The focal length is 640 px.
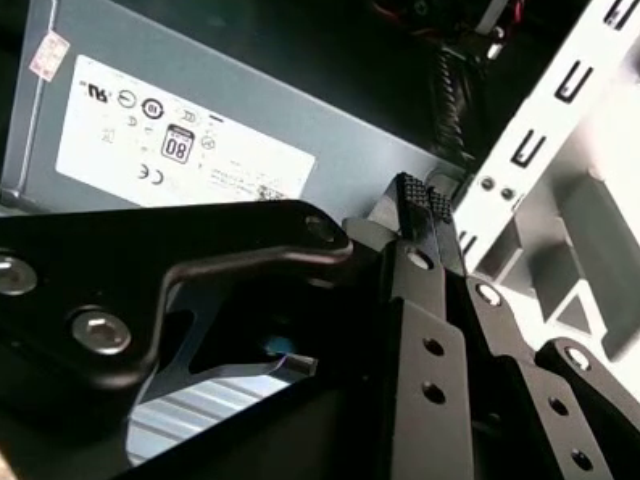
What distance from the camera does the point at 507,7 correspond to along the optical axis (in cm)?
17.8

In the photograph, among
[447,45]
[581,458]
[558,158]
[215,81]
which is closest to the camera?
[581,458]

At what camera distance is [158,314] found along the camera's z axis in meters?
0.082

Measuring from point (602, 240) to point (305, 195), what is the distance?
0.578 ft

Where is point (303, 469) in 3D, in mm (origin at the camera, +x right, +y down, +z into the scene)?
(-2, 28, 75)

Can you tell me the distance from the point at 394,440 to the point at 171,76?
6.21 inches

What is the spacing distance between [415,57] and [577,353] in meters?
0.201

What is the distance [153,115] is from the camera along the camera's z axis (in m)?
0.208

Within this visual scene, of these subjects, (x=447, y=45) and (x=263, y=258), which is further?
(x=447, y=45)

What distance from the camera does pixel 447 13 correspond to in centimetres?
31.1

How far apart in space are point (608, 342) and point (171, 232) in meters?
0.227

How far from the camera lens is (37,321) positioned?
0.074 metres

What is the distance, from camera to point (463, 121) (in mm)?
243

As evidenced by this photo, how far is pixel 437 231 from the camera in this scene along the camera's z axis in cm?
14.6

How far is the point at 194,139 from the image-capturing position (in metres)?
0.211

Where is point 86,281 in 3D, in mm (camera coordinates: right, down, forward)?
(-29, 5, 82)

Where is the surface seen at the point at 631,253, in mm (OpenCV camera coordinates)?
(147, 6, 291)

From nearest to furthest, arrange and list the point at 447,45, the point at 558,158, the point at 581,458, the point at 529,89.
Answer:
the point at 581,458, the point at 529,89, the point at 447,45, the point at 558,158

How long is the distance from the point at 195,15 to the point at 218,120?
35 mm

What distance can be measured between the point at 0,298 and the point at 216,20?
16.3 cm

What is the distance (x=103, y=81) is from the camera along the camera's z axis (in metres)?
0.204

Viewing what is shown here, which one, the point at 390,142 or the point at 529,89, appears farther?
the point at 390,142

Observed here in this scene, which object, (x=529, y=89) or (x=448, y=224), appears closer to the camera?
(x=448, y=224)
